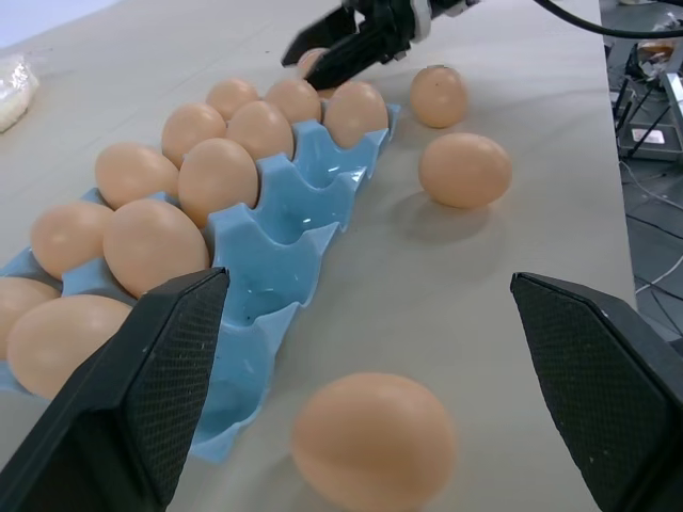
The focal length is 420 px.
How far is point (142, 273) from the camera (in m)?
0.170
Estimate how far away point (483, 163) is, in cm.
20.8
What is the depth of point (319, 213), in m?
0.215
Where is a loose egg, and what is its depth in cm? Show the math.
Pixel: (374, 436)
Endpoints: (291, 442), (455, 442)
Span in pixels = 455 - 291 = 164 px
Actual span: about 4.7 cm
Distance = focal length * actual span / span in pixels = 420 * 4.7 / 164 = 12.0 cm
